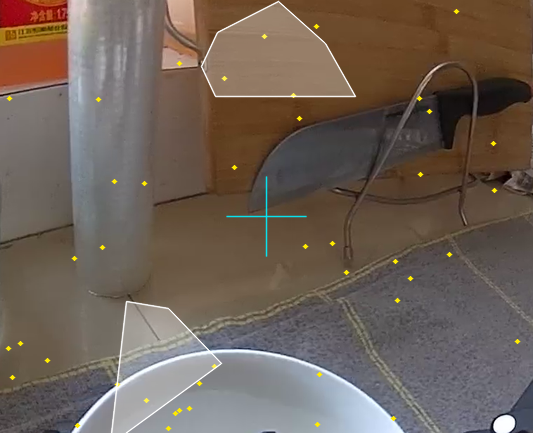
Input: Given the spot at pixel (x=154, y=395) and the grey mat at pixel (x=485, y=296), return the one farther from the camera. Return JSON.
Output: {"answer": "grey mat at pixel (x=485, y=296)"}
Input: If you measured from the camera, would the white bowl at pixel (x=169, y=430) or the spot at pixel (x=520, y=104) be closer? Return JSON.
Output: {"answer": "white bowl at pixel (x=169, y=430)"}
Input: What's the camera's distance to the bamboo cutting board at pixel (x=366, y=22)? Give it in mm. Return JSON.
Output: {"answer_mm": 350}
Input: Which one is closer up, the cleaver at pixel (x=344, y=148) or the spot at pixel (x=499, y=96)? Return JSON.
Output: {"answer": "cleaver at pixel (x=344, y=148)"}
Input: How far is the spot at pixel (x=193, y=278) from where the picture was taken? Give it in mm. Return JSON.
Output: {"answer_mm": 335}
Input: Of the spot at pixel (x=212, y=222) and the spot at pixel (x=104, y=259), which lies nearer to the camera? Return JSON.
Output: {"answer": "spot at pixel (x=104, y=259)"}
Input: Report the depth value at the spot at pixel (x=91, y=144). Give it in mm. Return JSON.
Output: {"answer_mm": 254}
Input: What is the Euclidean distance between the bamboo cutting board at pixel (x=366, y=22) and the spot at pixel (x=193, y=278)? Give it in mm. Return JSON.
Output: {"answer_mm": 216}
